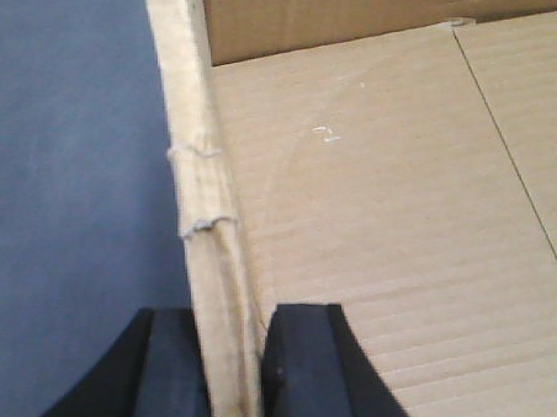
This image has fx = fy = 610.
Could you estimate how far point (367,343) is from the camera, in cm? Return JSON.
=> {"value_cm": 28.0}
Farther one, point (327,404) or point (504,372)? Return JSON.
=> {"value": "point (504,372)"}
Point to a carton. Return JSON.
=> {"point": [402, 223]}
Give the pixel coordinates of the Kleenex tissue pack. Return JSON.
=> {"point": null}
